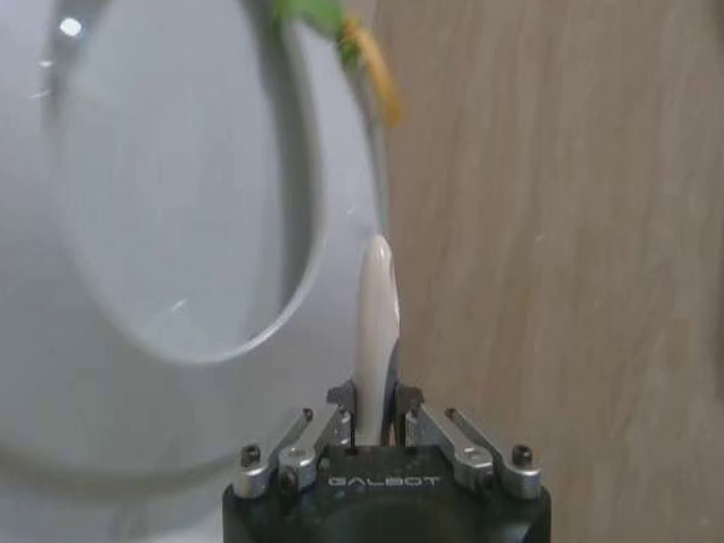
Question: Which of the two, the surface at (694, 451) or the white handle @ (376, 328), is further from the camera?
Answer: the surface at (694, 451)

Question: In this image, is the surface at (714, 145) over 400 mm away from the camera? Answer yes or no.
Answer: yes

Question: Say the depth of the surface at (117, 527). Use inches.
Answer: 11.1 in

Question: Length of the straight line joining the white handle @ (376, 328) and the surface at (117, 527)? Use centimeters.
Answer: 22.9 cm

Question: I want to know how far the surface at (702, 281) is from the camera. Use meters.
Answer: 0.485 m

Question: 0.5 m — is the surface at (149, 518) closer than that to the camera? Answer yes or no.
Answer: yes

